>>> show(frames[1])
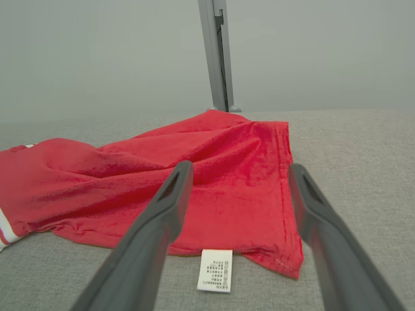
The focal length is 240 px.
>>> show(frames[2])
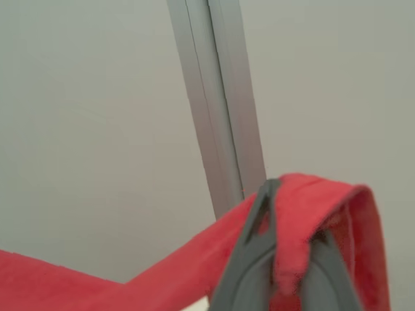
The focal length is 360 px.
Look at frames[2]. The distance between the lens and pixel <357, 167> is 12.7 inches.
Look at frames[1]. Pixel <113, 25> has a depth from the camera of 26.2 inches.
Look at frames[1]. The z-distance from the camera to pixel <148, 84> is 29.3 inches.
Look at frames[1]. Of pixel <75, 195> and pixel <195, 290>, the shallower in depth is pixel <195, 290>.
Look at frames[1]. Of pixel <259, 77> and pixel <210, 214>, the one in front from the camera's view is pixel <210, 214>.
